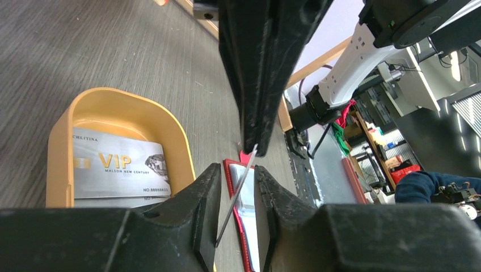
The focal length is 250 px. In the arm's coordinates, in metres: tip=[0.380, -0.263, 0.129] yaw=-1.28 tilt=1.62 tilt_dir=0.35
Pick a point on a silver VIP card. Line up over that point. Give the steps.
Silver VIP card: at (119, 162)
Spot straight below the gripper: (236, 166)
Offset right in the picture ≈ -0.038 m
Offset up in the picture ≈ 0.033 m
Picture right, in the arm's axes = (cos(yaw), sin(yaw)) = (cos(-1.28), sin(-1.28)) = (0.287, -0.958)
Picture up, in the arm's axes = (-sin(yaw), cos(yaw)) = (0.958, 0.287)
Move = offset right * picture right + offset up * picture up = -0.038 * (0.287, -0.958) + 0.033 * (0.958, 0.287) = (0.021, 0.046) m
Target = tip + move = (0.380, -0.263) + (0.021, 0.046) = (0.401, -0.217) m
Length of the move = sqrt(0.021^2 + 0.046^2) = 0.051 m
Lined up already (within 0.02 m)? 0.051 >= 0.02, so no
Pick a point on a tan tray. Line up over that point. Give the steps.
Tan tray: at (109, 110)
Spot straight below the gripper: (236, 166)
Offset right in the picture ≈ -0.065 m
Offset up in the picture ≈ 0.073 m
Picture right, in the arm's axes = (cos(yaw), sin(yaw)) = (cos(-1.28), sin(-1.28)) = (0.287, -0.958)
Picture up, in the arm's axes = (-sin(yaw), cos(yaw)) = (0.958, 0.287)
Move = offset right * picture right + offset up * picture up = -0.065 * (0.287, -0.958) + 0.073 * (0.958, 0.287) = (0.051, 0.083) m
Target = tip + move = (0.380, -0.263) + (0.051, 0.083) = (0.431, -0.180) m
Length of the move = sqrt(0.051^2 + 0.083^2) = 0.097 m
Lined up already (within 0.02 m)? 0.097 >= 0.02, so no
